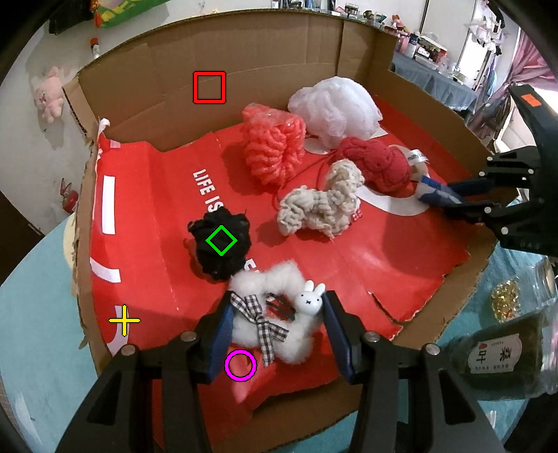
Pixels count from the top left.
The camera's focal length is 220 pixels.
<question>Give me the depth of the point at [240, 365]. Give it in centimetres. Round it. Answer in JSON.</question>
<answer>{"value_cm": 11}</answer>
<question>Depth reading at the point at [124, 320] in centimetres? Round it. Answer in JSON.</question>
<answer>{"value_cm": 9}</answer>
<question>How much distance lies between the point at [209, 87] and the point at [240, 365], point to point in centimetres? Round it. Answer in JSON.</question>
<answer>{"value_cm": 24}</answer>
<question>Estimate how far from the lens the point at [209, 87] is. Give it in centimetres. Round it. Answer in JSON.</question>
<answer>{"value_cm": 16}</answer>
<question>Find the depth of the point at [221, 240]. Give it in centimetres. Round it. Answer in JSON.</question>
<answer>{"value_cm": 12}</answer>
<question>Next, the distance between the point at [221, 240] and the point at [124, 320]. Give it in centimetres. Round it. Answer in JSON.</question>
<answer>{"value_cm": 7}</answer>
